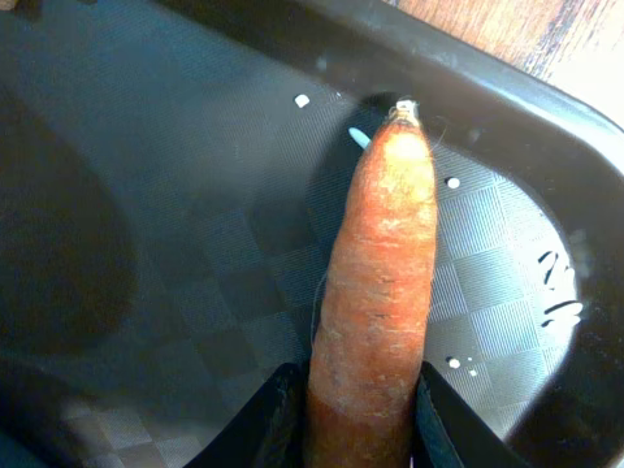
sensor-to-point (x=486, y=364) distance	0.089 metres
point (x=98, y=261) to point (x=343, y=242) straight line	0.061 metres
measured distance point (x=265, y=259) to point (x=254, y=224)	0.008 metres
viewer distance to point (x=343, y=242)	0.073 metres
